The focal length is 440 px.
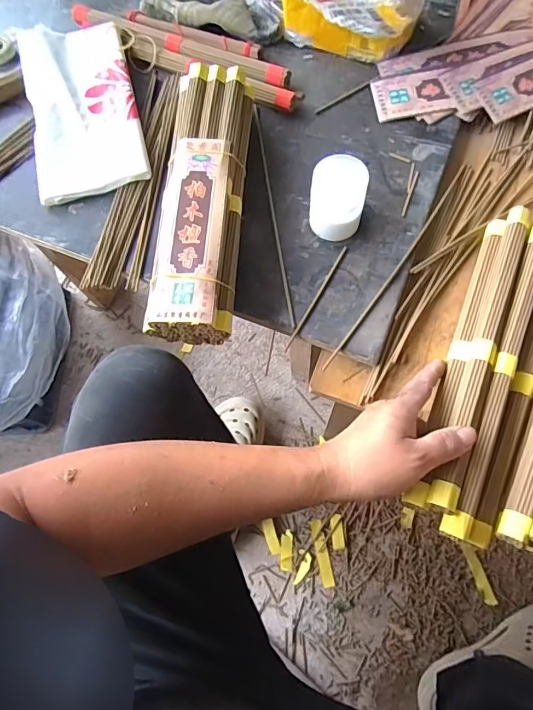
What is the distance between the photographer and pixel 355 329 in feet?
1.444

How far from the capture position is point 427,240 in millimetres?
483

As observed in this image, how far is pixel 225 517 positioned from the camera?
0.331m

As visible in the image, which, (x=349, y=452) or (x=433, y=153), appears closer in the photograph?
(x=349, y=452)

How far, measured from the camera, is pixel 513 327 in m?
0.409

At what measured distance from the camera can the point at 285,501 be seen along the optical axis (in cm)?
33.6

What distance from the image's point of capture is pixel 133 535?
1.018 feet

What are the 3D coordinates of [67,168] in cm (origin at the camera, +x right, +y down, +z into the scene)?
(-23.1, -21.6, 50.5)

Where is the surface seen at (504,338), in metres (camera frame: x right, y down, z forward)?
(0.223, -0.016, 0.408)

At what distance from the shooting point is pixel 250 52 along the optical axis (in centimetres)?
54.9

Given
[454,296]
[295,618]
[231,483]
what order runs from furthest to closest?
[295,618]
[454,296]
[231,483]

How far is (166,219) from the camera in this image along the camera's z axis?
439 millimetres

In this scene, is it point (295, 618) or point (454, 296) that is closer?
point (454, 296)

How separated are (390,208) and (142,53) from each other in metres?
0.384

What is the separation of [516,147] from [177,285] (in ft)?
1.451

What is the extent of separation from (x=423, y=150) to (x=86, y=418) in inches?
18.39

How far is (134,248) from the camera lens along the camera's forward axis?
0.485 meters

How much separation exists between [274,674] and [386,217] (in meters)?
0.470

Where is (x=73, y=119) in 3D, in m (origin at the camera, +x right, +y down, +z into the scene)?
(-0.231, -0.281, 0.520)

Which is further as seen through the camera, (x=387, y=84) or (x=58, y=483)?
(x=387, y=84)

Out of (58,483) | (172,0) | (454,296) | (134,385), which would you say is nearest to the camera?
(58,483)

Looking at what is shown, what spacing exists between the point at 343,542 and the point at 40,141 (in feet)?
2.484

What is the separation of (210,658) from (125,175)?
0.505 m
